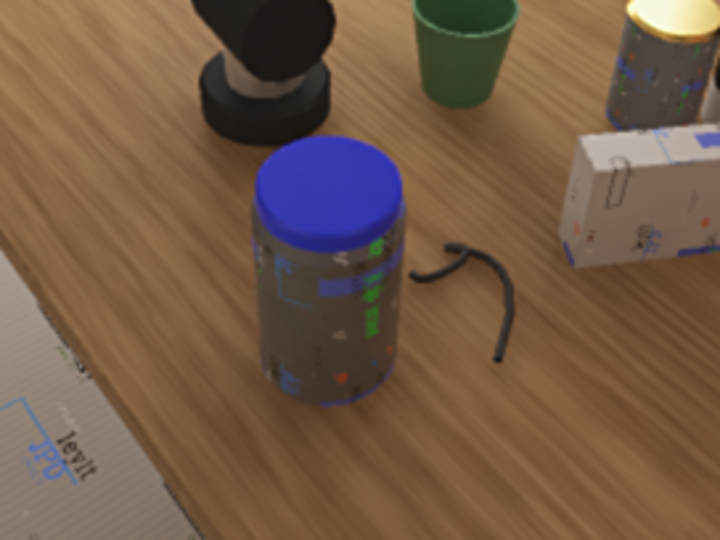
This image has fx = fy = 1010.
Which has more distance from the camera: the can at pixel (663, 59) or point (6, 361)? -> Point (6, 361)
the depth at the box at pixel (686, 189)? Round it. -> 67 cm
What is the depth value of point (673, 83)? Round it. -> 75 cm
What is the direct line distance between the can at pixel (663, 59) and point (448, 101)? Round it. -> 18 cm
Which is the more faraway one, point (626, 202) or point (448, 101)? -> Point (448, 101)
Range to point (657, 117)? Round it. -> 78 cm
